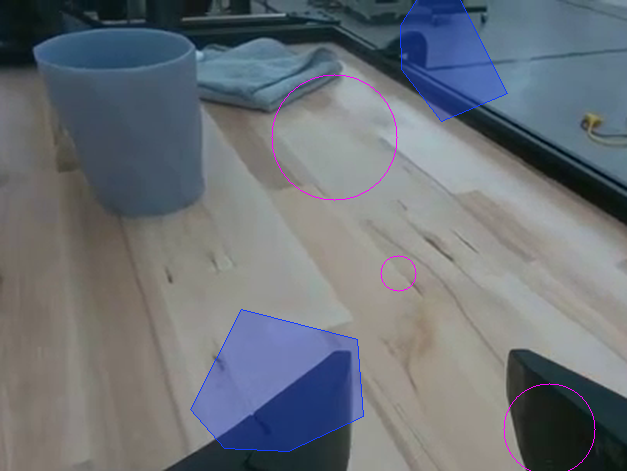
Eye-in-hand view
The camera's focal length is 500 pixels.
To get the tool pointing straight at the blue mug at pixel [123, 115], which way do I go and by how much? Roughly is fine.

160 mm left and 44 mm up to line up with the blue mug at pixel [123, 115].

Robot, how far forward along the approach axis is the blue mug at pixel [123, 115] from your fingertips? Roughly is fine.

204 mm forward.

